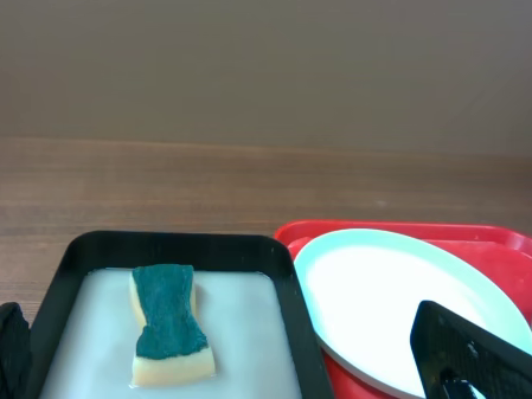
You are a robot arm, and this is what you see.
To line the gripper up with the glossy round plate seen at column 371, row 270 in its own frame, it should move 147mm right and 166mm down.
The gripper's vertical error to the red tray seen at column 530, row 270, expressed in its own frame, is 178mm down.
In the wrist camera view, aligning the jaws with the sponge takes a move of 30mm left and 140mm down.
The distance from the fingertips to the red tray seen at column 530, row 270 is 440mm.
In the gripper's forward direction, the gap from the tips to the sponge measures 103mm.
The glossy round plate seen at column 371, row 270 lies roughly 319mm from the fingertips.
